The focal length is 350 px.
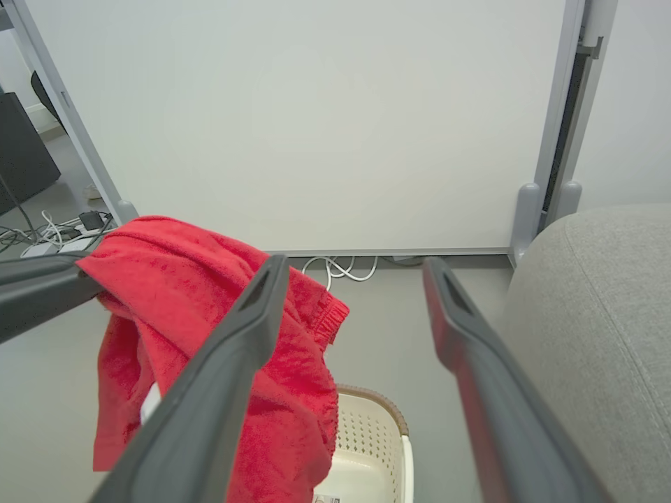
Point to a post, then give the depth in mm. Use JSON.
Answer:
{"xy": [63, 105], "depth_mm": 747}

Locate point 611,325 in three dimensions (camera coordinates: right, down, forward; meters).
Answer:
(0.235, 0.064, 0.271)

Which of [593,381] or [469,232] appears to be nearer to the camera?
[593,381]

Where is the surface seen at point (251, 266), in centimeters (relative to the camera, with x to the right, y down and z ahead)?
(-4.3, 0.8, 17.8)

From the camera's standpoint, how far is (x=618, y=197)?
0.658 metres

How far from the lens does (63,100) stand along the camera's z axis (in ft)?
2.440

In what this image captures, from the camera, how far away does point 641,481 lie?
197 mm

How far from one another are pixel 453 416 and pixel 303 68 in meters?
0.670

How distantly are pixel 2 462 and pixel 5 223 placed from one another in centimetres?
128.1

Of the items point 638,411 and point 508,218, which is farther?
point 508,218

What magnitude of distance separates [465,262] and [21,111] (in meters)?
2.189

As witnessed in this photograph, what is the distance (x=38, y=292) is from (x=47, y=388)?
835 millimetres

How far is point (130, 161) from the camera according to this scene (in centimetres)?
81.5

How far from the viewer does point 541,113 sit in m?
0.593

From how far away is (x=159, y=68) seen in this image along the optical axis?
0.673m

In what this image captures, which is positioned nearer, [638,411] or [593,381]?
[638,411]

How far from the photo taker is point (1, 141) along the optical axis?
161.1 centimetres

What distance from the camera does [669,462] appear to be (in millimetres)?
188
